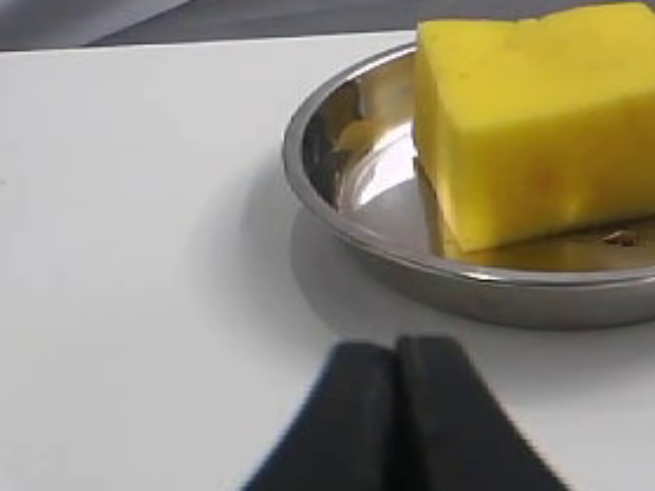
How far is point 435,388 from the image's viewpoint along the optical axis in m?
0.103

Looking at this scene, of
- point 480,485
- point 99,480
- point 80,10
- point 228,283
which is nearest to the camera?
point 480,485

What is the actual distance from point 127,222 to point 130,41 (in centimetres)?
65.0

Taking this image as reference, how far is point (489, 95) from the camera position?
46.1cm

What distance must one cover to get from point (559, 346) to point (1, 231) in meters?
0.259

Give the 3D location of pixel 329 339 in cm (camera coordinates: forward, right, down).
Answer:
(43.6, 0.1, 3.5)

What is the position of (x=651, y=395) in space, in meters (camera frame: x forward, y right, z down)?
(0.392, 0.110, 0.051)

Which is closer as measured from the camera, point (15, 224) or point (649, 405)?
point (649, 405)

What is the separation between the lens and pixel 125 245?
0.506 m

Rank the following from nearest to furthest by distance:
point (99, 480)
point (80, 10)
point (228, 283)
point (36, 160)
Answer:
point (99, 480) → point (228, 283) → point (36, 160) → point (80, 10)

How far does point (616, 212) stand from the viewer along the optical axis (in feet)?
1.525

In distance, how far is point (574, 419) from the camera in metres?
0.387

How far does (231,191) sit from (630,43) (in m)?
0.192

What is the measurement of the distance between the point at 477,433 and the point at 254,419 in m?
0.314

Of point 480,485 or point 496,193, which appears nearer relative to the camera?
point 480,485

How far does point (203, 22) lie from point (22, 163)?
0.566m

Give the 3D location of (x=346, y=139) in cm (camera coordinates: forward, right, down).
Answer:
(53.7, 0.9, -4.9)

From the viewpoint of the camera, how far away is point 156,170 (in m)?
0.561

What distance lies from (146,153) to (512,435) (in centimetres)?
50.0

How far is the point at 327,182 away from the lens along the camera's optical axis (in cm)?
50.7

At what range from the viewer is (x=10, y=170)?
0.575 m

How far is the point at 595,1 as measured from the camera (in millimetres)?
1123

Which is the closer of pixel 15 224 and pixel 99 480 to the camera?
pixel 99 480
